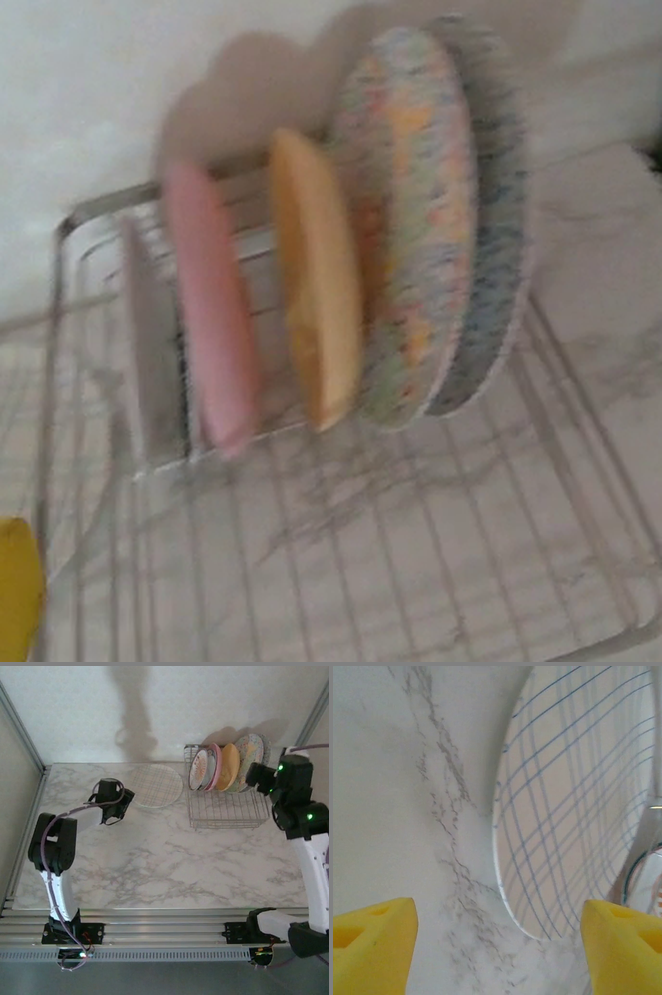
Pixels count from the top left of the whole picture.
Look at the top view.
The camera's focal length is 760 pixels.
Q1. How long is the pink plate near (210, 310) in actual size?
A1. 18 cm

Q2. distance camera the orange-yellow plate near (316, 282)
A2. 41 cm

